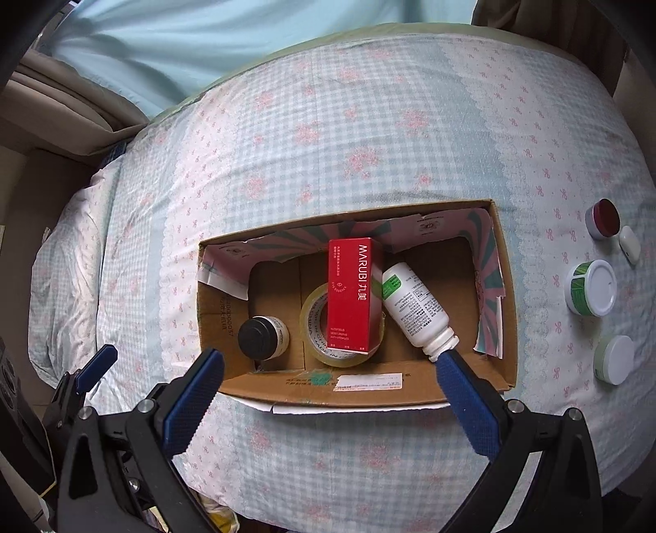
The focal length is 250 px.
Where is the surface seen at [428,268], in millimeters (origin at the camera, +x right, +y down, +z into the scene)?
(116, -15, 278)

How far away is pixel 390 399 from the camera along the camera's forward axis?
19.3 centimetres

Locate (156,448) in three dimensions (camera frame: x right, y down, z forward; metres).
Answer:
(-0.051, 0.050, 0.048)

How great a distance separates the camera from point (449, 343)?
0.229 metres

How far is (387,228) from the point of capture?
23.1 centimetres

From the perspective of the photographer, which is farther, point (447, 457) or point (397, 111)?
point (397, 111)

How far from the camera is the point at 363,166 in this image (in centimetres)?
31.9

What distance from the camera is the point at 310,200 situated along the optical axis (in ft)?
1.107

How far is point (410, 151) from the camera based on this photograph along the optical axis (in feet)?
0.982

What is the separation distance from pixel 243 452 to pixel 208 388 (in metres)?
0.344

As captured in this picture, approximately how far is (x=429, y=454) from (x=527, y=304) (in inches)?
9.01

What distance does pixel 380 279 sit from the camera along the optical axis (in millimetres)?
246

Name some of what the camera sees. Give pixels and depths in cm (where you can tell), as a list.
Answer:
- red-topped jar [604,217]
- white bottle [413,308]: 23.8 cm
- red MARUBI carton [354,294]: 22.4 cm
- white lid [591,288]
- small white case [629,244]
- pale green jar [614,359]

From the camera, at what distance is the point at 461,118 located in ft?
0.913

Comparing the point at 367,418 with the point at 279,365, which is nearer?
the point at 367,418

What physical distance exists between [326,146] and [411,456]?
1.486 feet

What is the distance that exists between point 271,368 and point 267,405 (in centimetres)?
9.1
